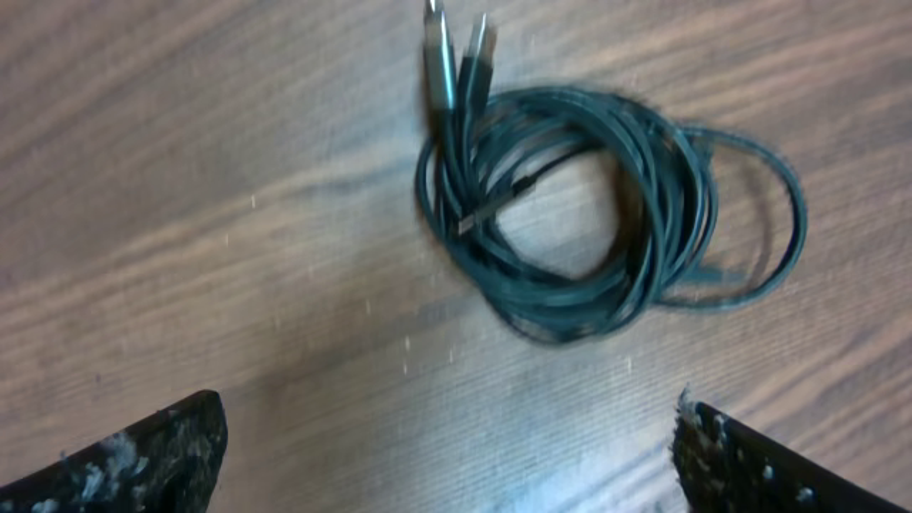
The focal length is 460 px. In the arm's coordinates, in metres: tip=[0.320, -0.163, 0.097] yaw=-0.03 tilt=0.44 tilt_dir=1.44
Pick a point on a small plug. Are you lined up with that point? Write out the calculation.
Small plug: pixel (438, 40)
Spot straight below the gripper: (443, 331)
Error right in the picture ≈ -0.004 m
Error up in the picture ≈ 0.107 m
Picture right, in the arm's axes = (cos(yaw), sin(yaw)) = (cos(-0.03), sin(-0.03)) = (1.000, -0.030)
Picture up, in the arm's axes = (-sin(yaw), cos(yaw)) = (0.030, 1.000)
Move = error right × picture right + error up × picture up = -0.004 × (1.000, -0.030) + 0.107 × (0.030, 1.000) = (-0.001, 0.107) m
Goal = tip + move = (0.320, -0.163) + (-0.001, 0.107) = (0.319, -0.056) m
Length of the move = √((-0.001)² + 0.107²) = 0.107 m
Lined up (within 0.02 m)? 0.107 ≥ 0.02, so no
